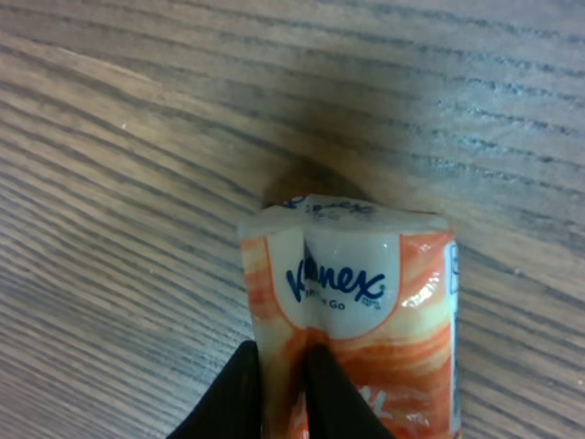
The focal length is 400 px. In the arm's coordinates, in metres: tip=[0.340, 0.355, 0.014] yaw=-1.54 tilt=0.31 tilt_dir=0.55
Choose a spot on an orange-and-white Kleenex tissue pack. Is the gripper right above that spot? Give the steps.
Orange-and-white Kleenex tissue pack: pixel (351, 261)
Going straight down, the gripper lands at: (285, 362)
Gap right in the image ≈ 0.015 m
Gap up in the image ≈ 0.026 m
Image right, in the arm's axes = (cos(yaw), sin(yaw)) = (cos(-1.54), sin(-1.54)) = (0.031, -1.000)
Image up, in the arm's axes = (-sin(yaw), cos(yaw)) = (1.000, 0.031)
Move = gap right * image right + gap up * image up = 0.015 * (0.031, -1.000) + 0.026 * (1.000, 0.031) = (0.026, -0.014) m
Target = tip + move = (0.340, 0.355) + (0.026, -0.014) = (0.366, 0.341) m
Length of the move = sqrt(0.026^2 + (-0.014)^2) = 0.030 m
Lined up (within 0.02 m)? 0.030 >= 0.02, so no
